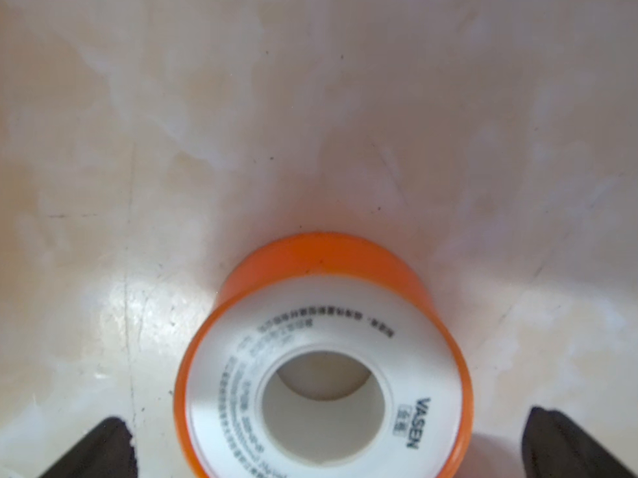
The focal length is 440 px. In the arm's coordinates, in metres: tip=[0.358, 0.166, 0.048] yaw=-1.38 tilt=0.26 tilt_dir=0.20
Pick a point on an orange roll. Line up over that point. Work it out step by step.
Orange roll: pixel (322, 394)
Going straight down, the gripper lands at: (335, 346)
Gap right in the image ≈ -0.004 m
Gap up in the image ≈ -0.015 m
Image right, in the arm's axes = (cos(yaw), sin(yaw)) = (cos(-1.38), sin(-1.38)) = (0.190, -0.982)
Image up, in the arm's axes = (-sin(yaw), cos(yaw)) = (0.982, 0.190)
Move = gap right × image right + gap up × image up = -0.004 × (0.190, -0.982) + (-0.015) × (0.982, 0.190) = (-0.015, 0.001) m
Target = tip + move = (0.358, 0.166) + (-0.015, 0.001) = (0.343, 0.167) m
Distance to move = √((-0.015)² + 0.001²) = 0.015 m
Lined up already (within 0.02 m)? 0.015 < 0.02, so yes
